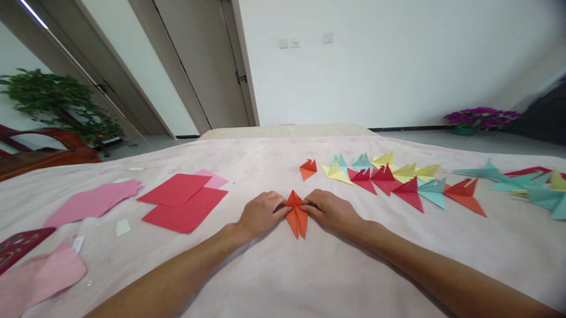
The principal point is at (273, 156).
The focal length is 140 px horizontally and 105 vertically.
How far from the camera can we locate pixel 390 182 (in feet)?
1.285

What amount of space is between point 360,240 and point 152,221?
445 mm

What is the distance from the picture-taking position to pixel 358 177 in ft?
1.304

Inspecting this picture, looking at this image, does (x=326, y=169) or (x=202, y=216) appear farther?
(x=326, y=169)

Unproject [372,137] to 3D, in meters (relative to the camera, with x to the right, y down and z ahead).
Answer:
(0.487, -0.126, 0.678)

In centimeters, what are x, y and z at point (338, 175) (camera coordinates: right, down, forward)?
(20.2, 7.8, 42.8)

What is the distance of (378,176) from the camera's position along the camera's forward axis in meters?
0.401

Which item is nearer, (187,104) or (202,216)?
(202,216)

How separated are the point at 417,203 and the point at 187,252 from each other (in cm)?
49.9

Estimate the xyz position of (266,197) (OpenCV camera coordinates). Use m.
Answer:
(-0.017, 0.121, 0.312)

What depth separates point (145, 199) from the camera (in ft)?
1.298

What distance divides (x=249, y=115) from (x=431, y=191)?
2263 millimetres

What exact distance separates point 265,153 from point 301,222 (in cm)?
37.8

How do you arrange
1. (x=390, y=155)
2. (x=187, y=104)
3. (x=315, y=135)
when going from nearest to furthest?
(x=390, y=155) → (x=315, y=135) → (x=187, y=104)

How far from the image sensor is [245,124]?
2317mm

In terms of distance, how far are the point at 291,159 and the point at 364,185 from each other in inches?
10.11

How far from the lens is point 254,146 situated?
0.659 m

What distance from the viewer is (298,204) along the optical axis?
31.9 cm

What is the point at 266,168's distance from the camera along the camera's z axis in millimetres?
492

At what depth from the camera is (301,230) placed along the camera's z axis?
27.9 centimetres

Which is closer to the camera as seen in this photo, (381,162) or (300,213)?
(300,213)

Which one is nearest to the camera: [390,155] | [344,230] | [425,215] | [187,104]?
[344,230]

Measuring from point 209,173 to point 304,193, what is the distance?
338 mm
